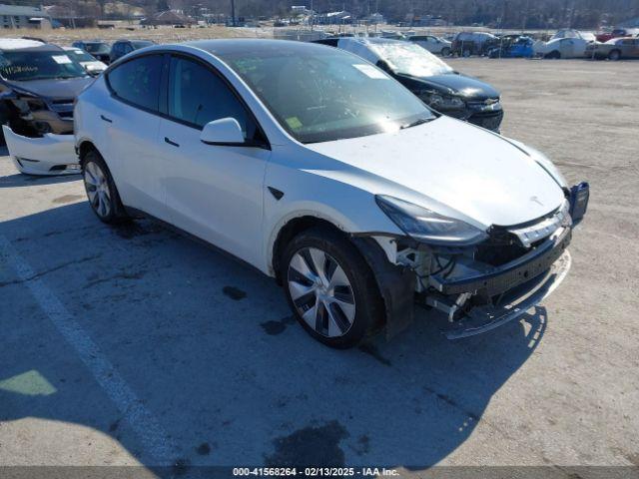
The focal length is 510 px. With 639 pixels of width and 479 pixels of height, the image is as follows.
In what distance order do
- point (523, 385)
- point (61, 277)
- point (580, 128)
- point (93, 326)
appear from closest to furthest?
point (523, 385) → point (93, 326) → point (61, 277) → point (580, 128)

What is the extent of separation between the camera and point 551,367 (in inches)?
120

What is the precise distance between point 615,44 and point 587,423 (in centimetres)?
3496

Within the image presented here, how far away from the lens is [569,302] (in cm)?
373

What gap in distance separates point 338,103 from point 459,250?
164 centimetres

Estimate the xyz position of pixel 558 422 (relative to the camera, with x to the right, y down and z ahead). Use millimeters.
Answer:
(1231, 943, 2641)

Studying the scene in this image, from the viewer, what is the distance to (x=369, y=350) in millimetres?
3230

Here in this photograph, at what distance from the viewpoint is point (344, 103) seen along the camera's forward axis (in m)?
3.75

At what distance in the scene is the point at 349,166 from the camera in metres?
2.99

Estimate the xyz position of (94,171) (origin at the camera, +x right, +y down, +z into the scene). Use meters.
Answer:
(-2.26, -0.69, 5.14)

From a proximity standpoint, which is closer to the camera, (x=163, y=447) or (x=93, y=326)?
(x=163, y=447)

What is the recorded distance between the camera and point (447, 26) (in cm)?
7925

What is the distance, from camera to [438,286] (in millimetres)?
2678

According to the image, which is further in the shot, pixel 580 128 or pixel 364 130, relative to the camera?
pixel 580 128

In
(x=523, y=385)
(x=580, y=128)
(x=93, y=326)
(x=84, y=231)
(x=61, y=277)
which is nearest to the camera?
(x=523, y=385)

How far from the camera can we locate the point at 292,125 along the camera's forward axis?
3330 mm

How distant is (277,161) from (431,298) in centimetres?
126

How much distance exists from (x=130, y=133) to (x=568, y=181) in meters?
5.22

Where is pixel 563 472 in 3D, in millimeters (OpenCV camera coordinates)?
(1121, 1070, 2355)

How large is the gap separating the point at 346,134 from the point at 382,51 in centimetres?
679

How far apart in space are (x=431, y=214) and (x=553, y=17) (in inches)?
3586

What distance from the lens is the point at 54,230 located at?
5188 millimetres

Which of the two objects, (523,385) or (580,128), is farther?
(580,128)
